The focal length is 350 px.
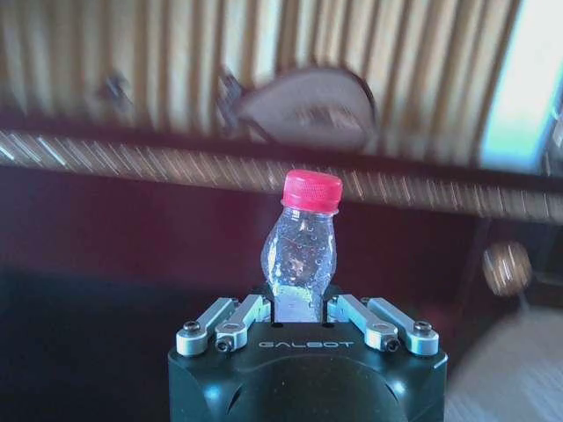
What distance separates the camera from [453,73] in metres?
1.804

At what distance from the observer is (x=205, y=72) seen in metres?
1.839

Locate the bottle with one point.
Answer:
[301, 253]

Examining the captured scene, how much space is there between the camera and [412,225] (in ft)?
1.477

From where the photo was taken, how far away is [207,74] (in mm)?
1840
